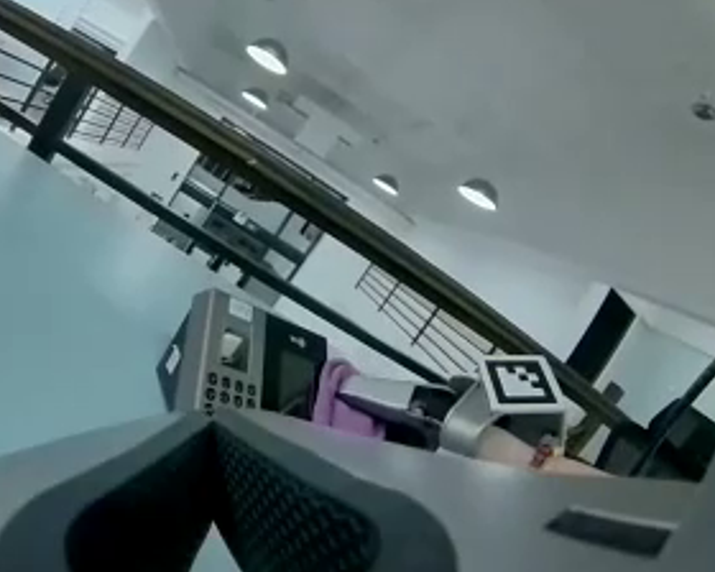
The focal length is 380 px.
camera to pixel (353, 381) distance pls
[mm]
That's 387 millimetres.
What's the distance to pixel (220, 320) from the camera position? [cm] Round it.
I'd say 31 centimetres.
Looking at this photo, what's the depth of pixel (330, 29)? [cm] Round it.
Close to 381 centimetres.
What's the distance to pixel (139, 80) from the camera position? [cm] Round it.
Somewhere near 63 centimetres.
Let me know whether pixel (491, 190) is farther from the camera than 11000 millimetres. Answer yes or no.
No.
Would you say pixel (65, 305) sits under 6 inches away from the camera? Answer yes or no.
No.
